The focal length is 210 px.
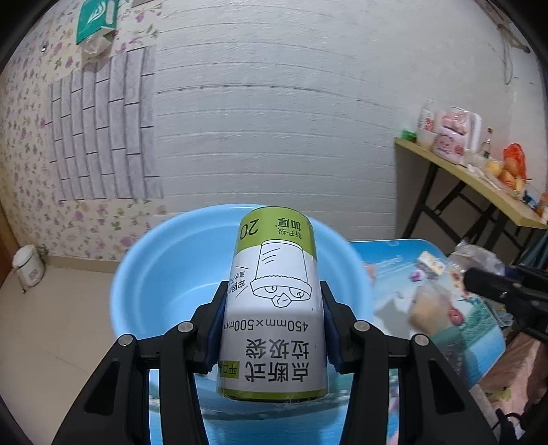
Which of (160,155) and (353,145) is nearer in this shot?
(160,155)

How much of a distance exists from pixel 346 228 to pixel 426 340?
90.2cm

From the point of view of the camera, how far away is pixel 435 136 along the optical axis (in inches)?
19.08

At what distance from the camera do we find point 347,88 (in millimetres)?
568

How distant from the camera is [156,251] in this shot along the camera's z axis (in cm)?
22.4

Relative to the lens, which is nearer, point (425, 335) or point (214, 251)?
point (425, 335)

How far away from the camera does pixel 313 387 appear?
6.0 cm

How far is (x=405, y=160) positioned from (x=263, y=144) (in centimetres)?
60.5

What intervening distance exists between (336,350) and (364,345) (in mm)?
11

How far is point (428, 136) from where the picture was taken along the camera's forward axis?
52.1cm

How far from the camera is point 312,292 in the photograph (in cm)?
8.6

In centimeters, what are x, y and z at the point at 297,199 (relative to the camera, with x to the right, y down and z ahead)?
(9.5, -12.6, 81.1)

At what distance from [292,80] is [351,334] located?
709 millimetres

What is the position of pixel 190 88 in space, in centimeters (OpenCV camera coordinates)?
(-26.7, -46.2, 52.2)

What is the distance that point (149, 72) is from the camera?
0.45m

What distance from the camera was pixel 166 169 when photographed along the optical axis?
0.68 metres
